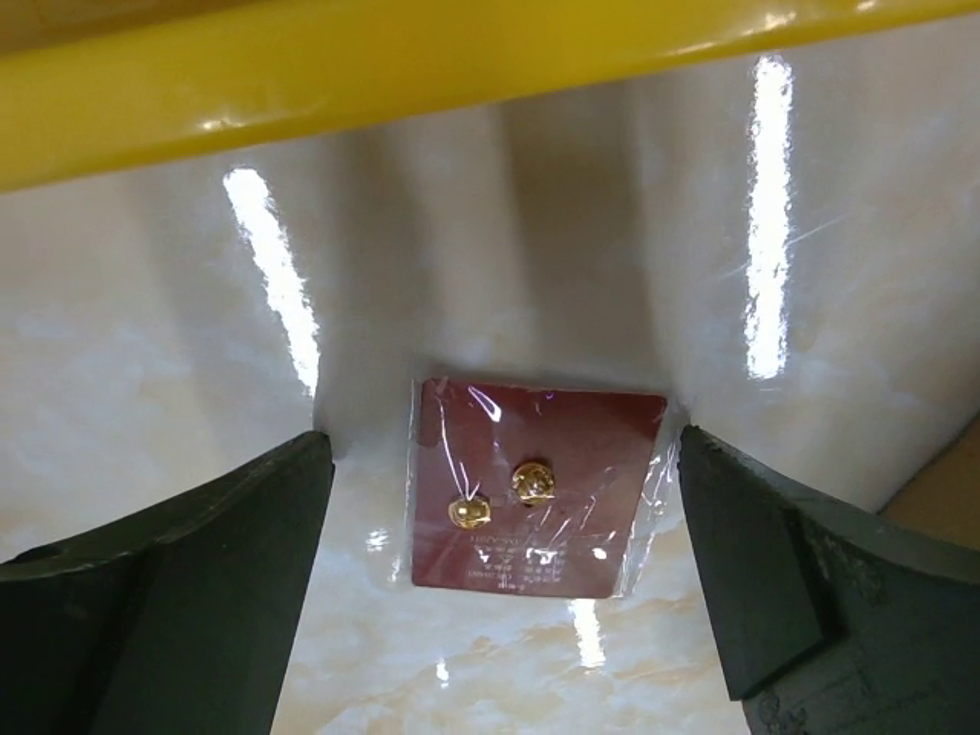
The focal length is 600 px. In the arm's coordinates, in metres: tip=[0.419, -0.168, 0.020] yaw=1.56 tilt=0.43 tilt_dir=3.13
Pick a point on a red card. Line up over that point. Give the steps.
Red card: at (533, 487)
Going straight down, the gripper lands at: (501, 445)
Offset right in the image ≈ 0.008 m
Offset up in the image ≈ -0.013 m
Image right, in the arm's axes = (cos(yaw), sin(yaw)) = (cos(1.56), sin(1.56)) = (0.011, 1.000)
Image up, in the arm's axes = (-sin(yaw), cos(yaw)) = (-1.000, 0.011)
Move = offset right · image right + offset up · image up = 0.008 · (0.011, 1.000) + (-0.013) · (-1.000, 0.011) = (0.013, 0.008) m
New position = tip + move = (0.419, -0.168) + (0.013, 0.008) = (0.432, -0.160) m
Distance to move = √(0.013² + 0.008²) = 0.015 m
Lined up already (within 0.02 m)? 0.015 < 0.02, so yes
